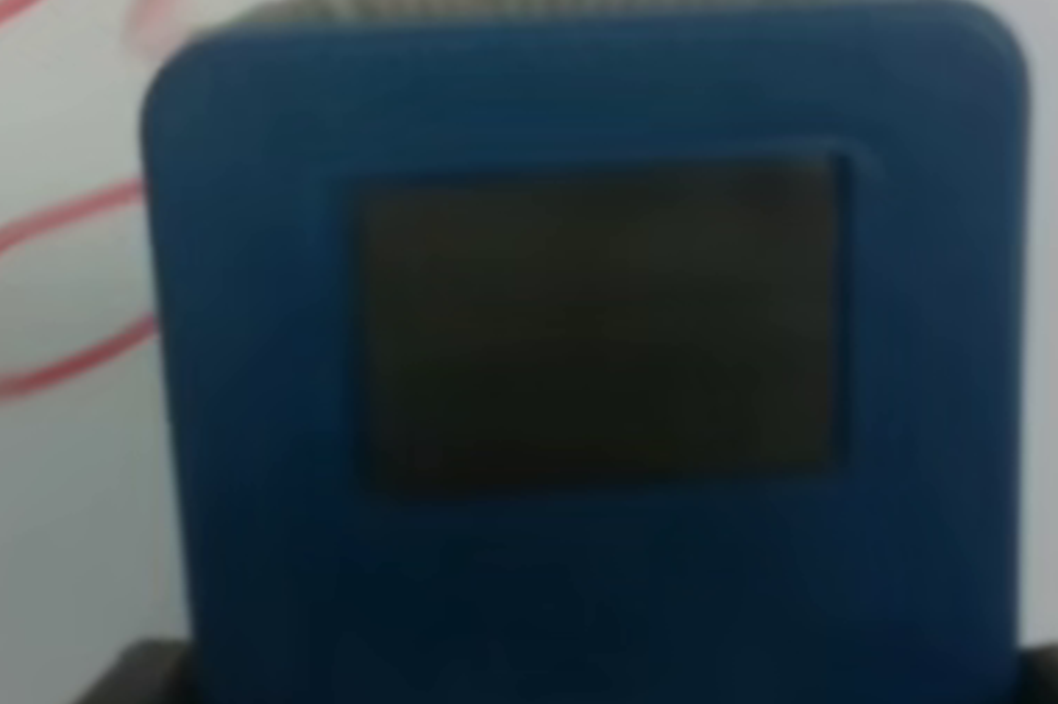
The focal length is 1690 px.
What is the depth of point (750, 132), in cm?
9.8
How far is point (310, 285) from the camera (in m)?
0.10
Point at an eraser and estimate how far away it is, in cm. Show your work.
Pixel: (597, 549)
Endpoints: (185, 521), (1017, 521)
Size in the image = 1017 - 185 = 832 px
Actual size ≈ 5.0 cm
Distance from the camera = focal length × actual size / size in the image = 1690 × 5.0 / 832 = 10.2 cm
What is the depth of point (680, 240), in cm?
9.9
